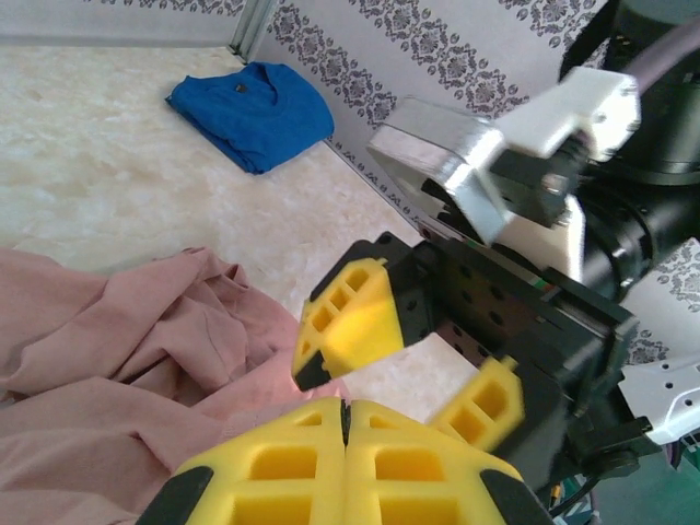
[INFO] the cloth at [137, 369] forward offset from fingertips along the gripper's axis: 0.17 m.
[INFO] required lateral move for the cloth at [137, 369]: Left.
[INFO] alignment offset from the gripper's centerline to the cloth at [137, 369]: Left by 0.15 m, then down by 0.13 m.
